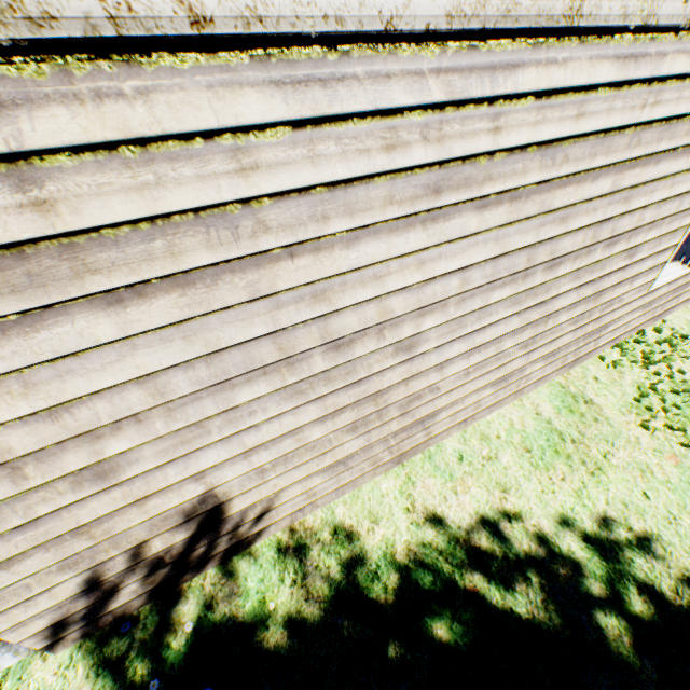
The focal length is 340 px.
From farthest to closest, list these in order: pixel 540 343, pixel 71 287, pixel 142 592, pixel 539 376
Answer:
pixel 539 376 > pixel 540 343 > pixel 142 592 > pixel 71 287

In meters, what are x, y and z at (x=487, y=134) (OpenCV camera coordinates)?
(0.77, -1.14, 1.86)

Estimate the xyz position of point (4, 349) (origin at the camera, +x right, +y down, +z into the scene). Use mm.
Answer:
(-1316, 19, 1335)

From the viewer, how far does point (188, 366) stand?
5.83ft

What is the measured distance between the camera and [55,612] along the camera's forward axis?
2.39 meters

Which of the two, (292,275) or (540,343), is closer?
(292,275)

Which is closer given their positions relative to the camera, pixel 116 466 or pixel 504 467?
pixel 116 466

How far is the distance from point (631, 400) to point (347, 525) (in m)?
3.91

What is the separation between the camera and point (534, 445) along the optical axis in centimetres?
395

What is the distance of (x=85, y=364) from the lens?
1519 millimetres

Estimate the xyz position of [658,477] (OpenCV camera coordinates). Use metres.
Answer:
(3.30, 1.39, 3.63)

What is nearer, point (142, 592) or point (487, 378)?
point (142, 592)

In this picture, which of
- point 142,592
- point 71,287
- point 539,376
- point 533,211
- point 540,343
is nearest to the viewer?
point 71,287

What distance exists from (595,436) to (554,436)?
0.47 metres

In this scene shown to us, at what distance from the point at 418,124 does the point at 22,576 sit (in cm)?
334

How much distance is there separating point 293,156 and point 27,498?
2.13 meters

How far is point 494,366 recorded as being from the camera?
355 cm

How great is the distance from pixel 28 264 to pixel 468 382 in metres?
3.33

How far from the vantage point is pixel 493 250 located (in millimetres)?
2455

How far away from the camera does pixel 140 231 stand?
1329 millimetres

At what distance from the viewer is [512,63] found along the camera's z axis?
5.54ft

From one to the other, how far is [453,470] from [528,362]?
1.50 metres

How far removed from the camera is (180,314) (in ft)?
5.24
